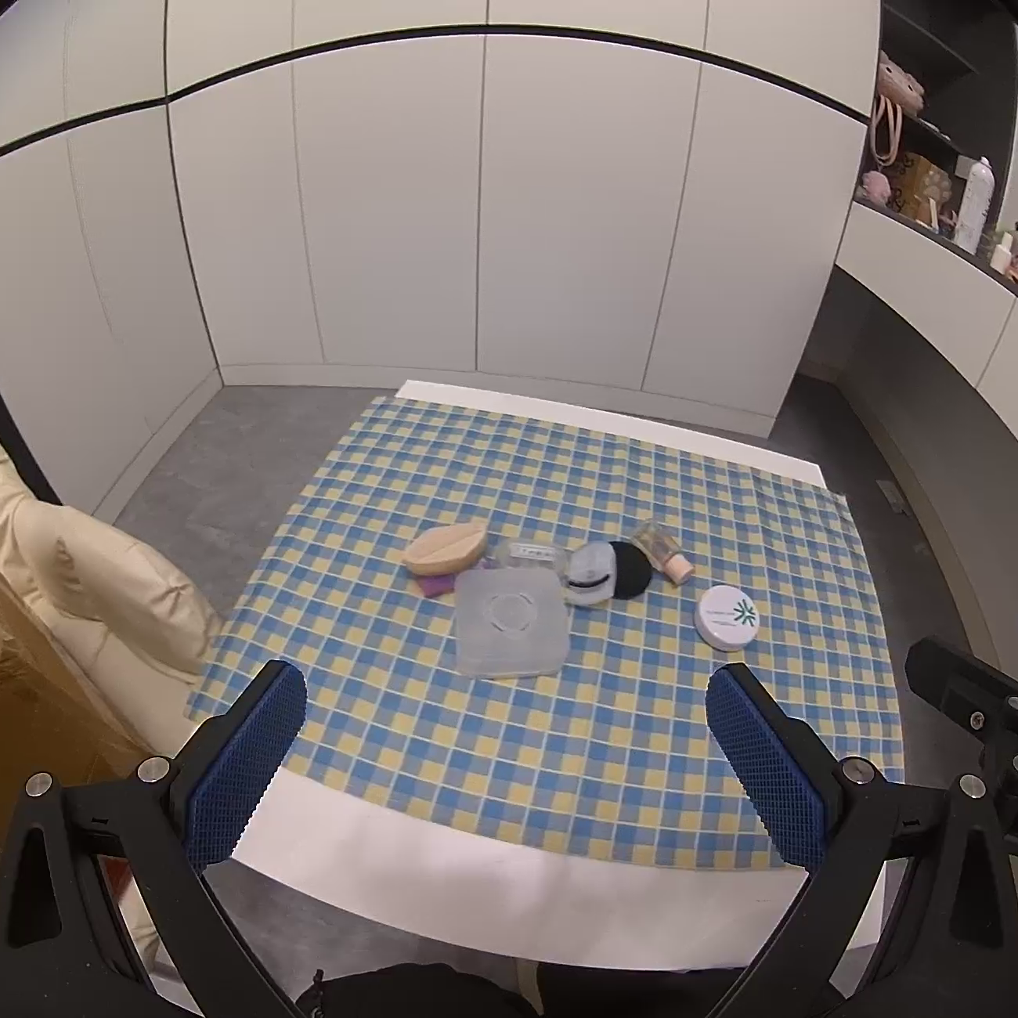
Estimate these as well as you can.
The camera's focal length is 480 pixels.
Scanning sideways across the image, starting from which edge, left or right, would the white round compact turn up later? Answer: Left.
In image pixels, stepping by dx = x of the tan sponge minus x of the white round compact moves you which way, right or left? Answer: Left.
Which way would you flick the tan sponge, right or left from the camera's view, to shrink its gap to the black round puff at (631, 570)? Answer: Right.
